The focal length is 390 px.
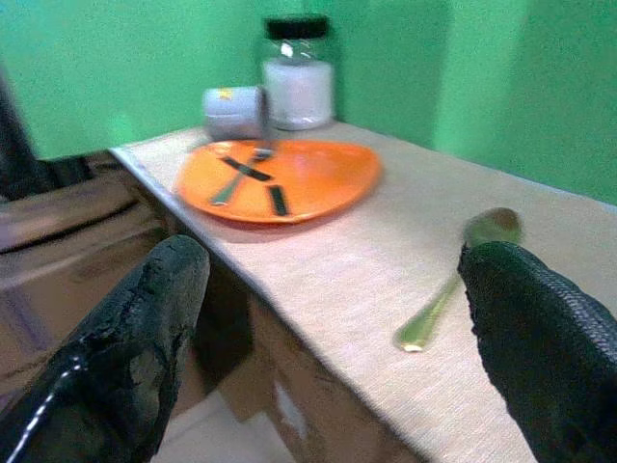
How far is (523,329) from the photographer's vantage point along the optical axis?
75 mm

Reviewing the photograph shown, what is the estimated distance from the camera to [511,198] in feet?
1.288

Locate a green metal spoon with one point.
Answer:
[454,281]

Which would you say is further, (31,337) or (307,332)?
(31,337)

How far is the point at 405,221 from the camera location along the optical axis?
14.13 inches

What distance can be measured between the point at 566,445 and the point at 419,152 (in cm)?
47.6

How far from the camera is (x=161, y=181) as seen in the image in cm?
45.2

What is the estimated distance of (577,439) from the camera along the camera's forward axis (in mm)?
62

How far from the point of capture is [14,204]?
2.673 ft

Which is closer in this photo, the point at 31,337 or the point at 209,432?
the point at 31,337

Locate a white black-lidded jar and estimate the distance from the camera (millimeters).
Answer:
(296, 85), 570 millimeters

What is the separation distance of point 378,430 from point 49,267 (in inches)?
24.04

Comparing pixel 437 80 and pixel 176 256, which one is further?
pixel 437 80

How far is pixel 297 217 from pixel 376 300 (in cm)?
11.1

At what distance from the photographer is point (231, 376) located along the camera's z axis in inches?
37.03

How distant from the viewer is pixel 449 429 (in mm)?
187

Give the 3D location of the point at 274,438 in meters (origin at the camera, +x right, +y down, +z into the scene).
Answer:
(-0.072, 0.442, 0.817)

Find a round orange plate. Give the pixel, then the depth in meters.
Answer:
[281,177], 0.438 meters

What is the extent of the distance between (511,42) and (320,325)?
362 millimetres

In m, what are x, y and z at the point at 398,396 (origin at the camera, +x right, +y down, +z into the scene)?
(0.047, 0.088, 0.202)
